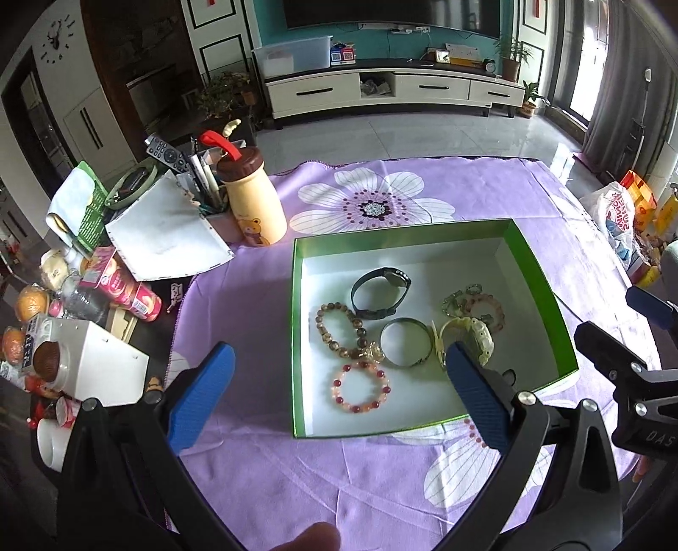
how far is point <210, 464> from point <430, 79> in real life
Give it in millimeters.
My estimate is 2078 mm.
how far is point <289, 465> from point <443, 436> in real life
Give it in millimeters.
My estimate is 161 mm.
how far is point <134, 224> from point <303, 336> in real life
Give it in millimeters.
My estimate is 320 mm.
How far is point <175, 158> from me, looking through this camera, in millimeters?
376 mm.
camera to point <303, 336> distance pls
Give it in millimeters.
Estimated at 273 mm.
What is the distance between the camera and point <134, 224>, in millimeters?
The camera is 313 mm from point <134, 224>.
